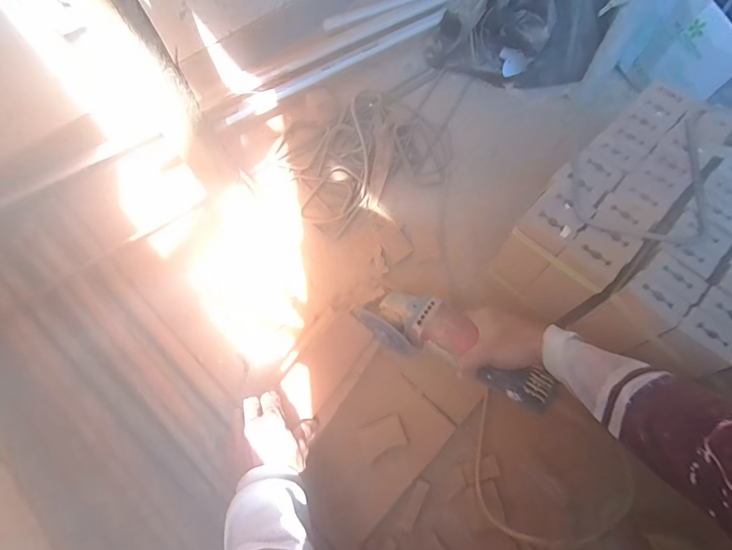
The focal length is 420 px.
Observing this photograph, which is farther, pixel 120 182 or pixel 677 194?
pixel 120 182

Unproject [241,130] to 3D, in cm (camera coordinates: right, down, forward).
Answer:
(-26.2, -30.8, 90.4)

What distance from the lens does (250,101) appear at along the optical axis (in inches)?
33.51

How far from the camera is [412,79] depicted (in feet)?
2.934

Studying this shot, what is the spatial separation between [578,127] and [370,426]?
74.1 cm

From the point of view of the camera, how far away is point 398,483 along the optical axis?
590 mm

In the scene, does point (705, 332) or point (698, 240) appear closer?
point (705, 332)

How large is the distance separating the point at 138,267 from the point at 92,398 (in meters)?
0.208

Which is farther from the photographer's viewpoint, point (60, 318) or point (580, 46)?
point (580, 46)

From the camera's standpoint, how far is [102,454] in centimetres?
59.3

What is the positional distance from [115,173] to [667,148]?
0.912 m

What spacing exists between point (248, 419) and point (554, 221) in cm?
43.4

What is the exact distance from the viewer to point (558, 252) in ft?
1.643

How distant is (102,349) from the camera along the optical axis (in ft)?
2.119

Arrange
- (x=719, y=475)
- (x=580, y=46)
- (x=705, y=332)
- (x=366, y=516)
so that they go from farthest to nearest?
1. (x=580, y=46)
2. (x=366, y=516)
3. (x=705, y=332)
4. (x=719, y=475)

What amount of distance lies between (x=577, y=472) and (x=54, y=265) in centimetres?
86.1

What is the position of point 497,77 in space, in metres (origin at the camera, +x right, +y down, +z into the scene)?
(0.284, -0.426, 0.871)

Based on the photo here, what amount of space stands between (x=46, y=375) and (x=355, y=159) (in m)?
0.573

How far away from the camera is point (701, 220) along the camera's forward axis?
49.1 centimetres

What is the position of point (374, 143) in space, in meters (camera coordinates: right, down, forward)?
(0.016, -0.234, 0.742)

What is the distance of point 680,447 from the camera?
34.7cm

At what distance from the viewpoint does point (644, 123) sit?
21.80 inches

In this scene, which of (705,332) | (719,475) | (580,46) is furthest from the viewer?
(580,46)
